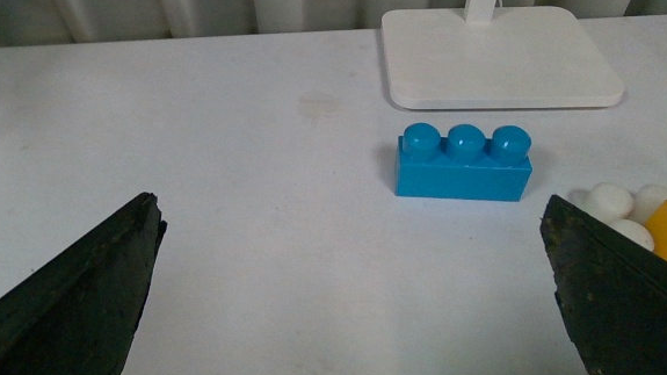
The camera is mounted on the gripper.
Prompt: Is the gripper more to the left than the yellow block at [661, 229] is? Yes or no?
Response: yes

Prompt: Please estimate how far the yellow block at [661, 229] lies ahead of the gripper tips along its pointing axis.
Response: 150 mm

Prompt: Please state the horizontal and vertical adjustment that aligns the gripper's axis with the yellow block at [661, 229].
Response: right 229 mm; down 145 mm

